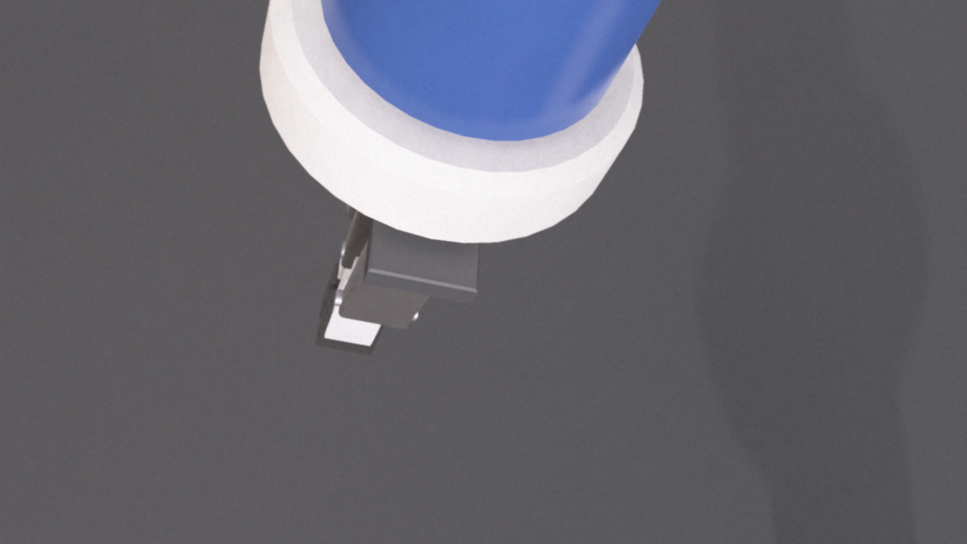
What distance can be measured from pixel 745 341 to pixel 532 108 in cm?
54.3

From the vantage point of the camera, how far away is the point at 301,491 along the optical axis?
67.7 cm

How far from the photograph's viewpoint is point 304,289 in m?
0.741

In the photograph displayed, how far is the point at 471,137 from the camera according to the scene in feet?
0.735

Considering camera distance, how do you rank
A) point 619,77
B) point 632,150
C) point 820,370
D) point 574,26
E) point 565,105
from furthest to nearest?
1. point 632,150
2. point 820,370
3. point 619,77
4. point 565,105
5. point 574,26

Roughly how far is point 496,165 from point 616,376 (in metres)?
0.507

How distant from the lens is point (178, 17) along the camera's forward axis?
847 millimetres

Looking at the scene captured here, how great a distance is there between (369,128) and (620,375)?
0.518 m

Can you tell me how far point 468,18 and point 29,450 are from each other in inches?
22.96

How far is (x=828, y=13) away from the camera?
2.815ft

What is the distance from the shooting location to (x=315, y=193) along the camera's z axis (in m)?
0.776

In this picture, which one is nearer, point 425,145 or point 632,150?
point 425,145

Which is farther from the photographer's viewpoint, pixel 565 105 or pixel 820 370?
pixel 820 370

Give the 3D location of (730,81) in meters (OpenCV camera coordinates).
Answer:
(0.181, -0.139, 0.827)

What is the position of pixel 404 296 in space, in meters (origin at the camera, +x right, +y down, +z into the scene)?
(-0.019, 0.006, 0.274)

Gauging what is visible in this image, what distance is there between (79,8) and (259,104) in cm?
16.7

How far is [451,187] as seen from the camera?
0.220m

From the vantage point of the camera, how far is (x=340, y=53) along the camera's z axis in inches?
8.71

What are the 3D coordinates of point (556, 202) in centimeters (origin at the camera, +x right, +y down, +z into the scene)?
(1.5, -1.4, 23.4)

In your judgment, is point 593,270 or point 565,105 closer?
point 565,105

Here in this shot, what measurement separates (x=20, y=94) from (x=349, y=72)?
0.669 metres

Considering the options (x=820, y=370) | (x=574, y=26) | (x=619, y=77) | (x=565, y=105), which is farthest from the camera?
(x=820, y=370)

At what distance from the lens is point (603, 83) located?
0.222 metres
